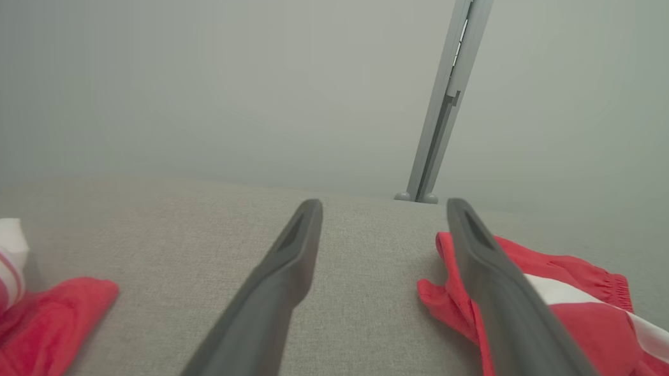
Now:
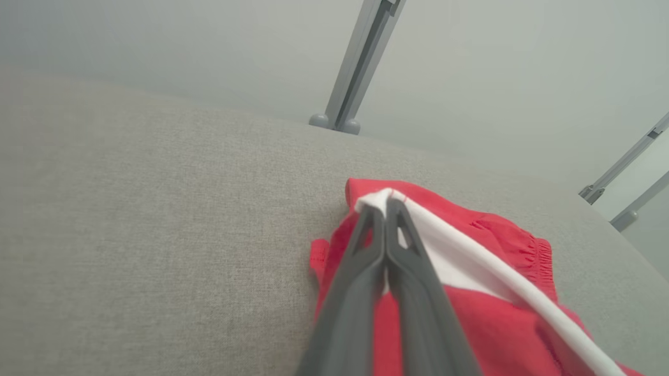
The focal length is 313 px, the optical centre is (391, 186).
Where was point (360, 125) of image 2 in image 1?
[437, 197]
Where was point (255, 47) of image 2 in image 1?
[351, 147]
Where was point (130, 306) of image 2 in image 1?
[307, 317]
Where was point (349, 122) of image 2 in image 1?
[428, 195]
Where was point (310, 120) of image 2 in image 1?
[395, 197]
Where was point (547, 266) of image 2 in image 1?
[625, 297]
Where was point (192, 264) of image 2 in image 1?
[338, 293]
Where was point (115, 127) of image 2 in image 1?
[278, 212]
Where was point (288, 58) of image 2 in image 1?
[375, 152]
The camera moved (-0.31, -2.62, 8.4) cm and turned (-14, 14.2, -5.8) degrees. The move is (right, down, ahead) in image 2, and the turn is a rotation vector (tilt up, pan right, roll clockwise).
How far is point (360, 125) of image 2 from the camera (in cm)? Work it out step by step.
Same point in image 1: (437, 197)
Lens distortion: small
Corrected for the turn = (437, 197) rotated by (14, -14.2, 5.8) degrees = (361, 120)
Disparity in y = 120 - 125 = -5 px, too small to triangulate
Depth by eye ≈ 70.3 cm
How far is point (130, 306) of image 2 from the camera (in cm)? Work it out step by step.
Same point in image 1: (307, 317)
Lens distortion: too large to triangulate
Depth by eye ≈ 14.8 cm
